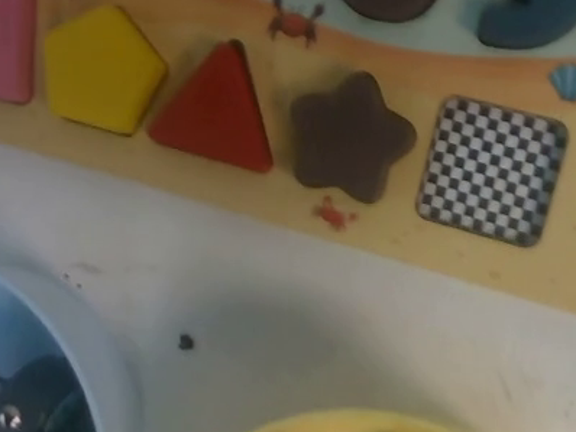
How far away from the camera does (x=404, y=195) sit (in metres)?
0.241

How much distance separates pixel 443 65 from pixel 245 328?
0.094 metres

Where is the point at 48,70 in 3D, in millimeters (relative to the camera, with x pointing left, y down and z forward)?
(71, -43, 264)

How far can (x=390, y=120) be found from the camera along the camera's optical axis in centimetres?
23.7

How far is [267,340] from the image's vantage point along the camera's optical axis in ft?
0.836

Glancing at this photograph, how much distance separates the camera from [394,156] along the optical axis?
0.238m

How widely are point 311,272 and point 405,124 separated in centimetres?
5.0

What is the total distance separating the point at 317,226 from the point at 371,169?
0.92 inches

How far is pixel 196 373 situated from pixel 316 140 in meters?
0.079

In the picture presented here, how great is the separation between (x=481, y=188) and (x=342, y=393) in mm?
71

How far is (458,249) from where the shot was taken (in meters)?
0.238

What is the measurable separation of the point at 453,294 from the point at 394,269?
18 mm

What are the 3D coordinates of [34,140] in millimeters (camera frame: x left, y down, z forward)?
(77, -23, 272)

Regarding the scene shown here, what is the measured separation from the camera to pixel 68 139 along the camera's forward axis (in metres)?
0.269

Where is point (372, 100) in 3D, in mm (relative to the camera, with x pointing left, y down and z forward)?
(-23, -32, 237)

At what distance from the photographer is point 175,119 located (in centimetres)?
25.4

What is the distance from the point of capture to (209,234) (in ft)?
0.849

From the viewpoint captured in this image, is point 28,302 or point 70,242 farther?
point 70,242

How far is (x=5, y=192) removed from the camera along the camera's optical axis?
0.910 ft
